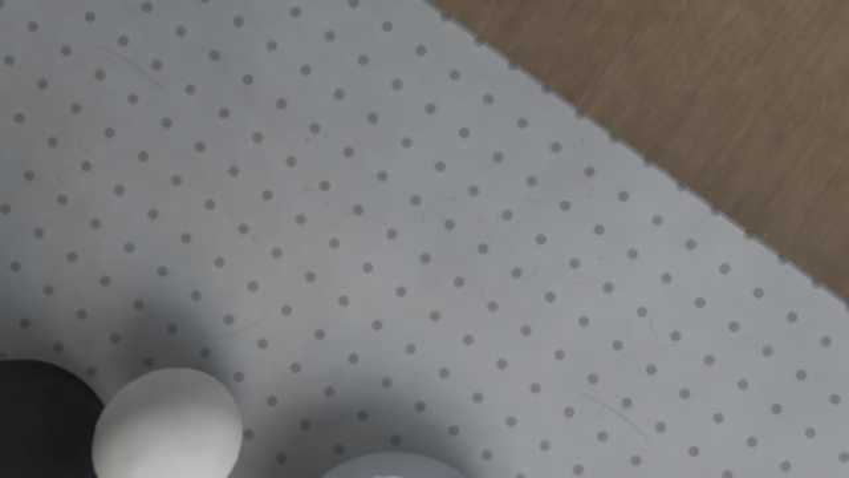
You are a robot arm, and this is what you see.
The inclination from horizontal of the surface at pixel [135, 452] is 9 deg.
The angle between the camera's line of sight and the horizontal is 89 deg.
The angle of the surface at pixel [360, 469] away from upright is 5 deg.
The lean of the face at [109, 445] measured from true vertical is 61 deg.
